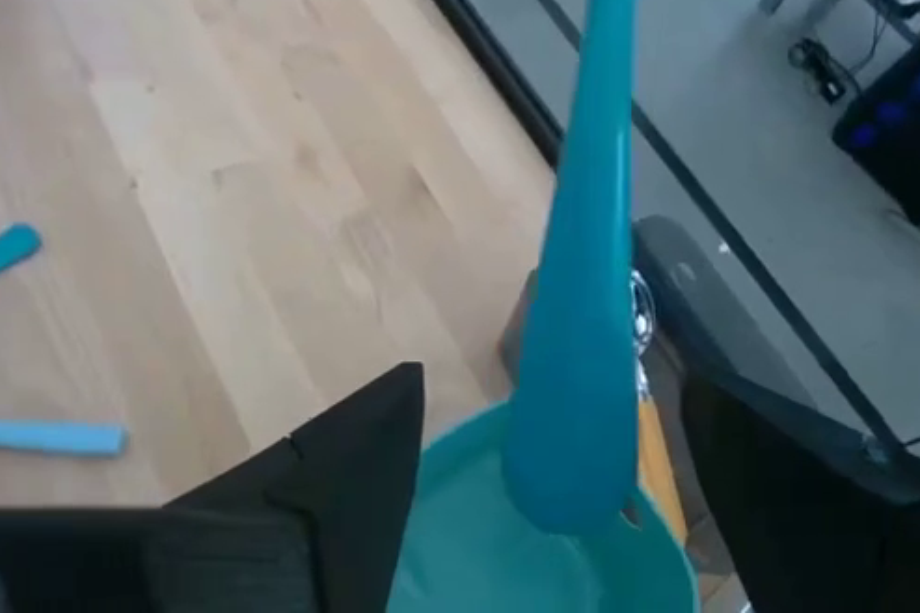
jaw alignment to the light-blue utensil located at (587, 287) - Right: 0.1 in, up: 0.9 in
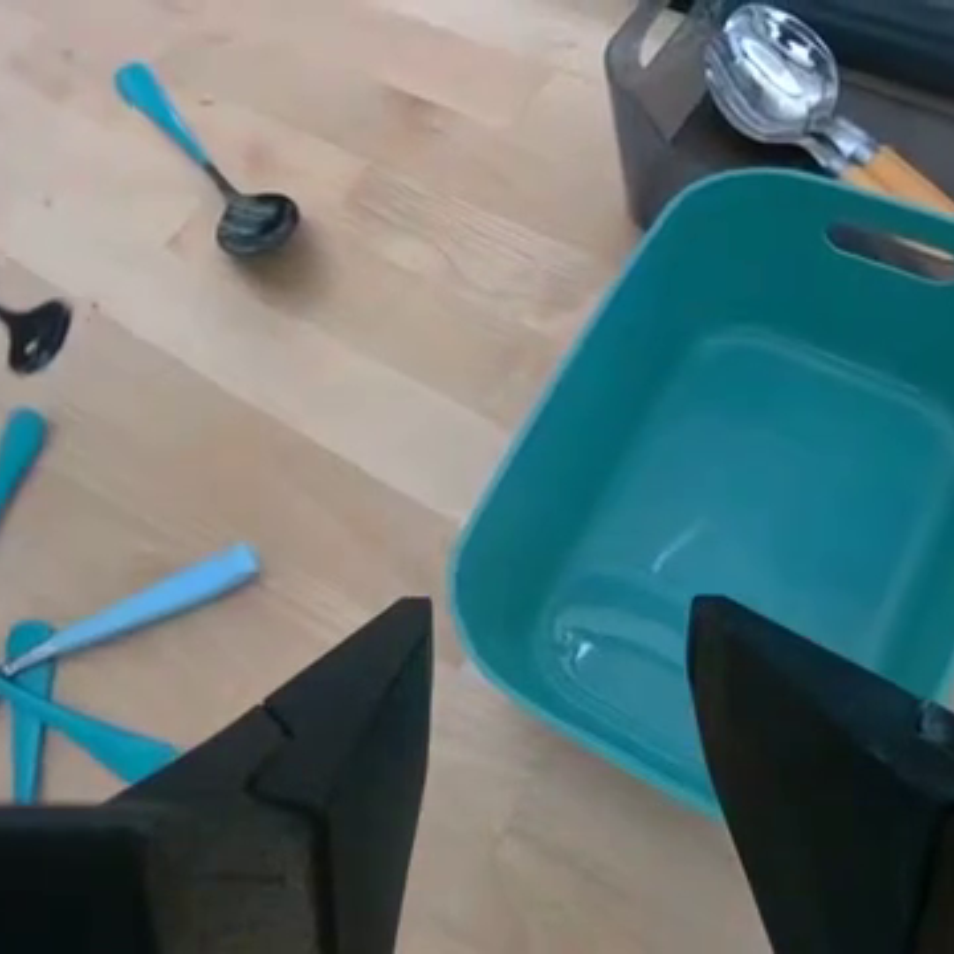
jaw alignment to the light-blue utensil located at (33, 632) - Left: 7.6 in, down: 4.9 in
